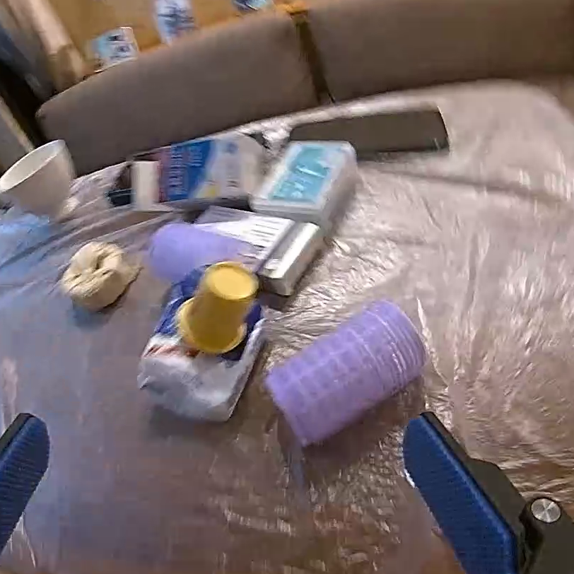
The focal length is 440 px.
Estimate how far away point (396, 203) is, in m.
0.28
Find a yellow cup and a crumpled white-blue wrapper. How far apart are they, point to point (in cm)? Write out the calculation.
Yellow cup: pixel (220, 307), depth: about 21.2 cm
Crumpled white-blue wrapper: pixel (194, 375), depth: about 22.3 cm
Difference in the image plane: about 3.8 cm
Depth difference = 22.3 - 21.2 = 1.1 cm
Distance = sqrt(difference in the image plane^2 + depth difference^2) = sqrt(3.8^2 + 1.1^2) = 4.0 cm
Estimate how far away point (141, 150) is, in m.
1.42
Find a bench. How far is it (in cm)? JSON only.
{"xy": [498, 263], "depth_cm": 22.0}
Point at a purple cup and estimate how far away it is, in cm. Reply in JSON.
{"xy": [344, 378], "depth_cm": 18.6}
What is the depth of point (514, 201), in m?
0.24
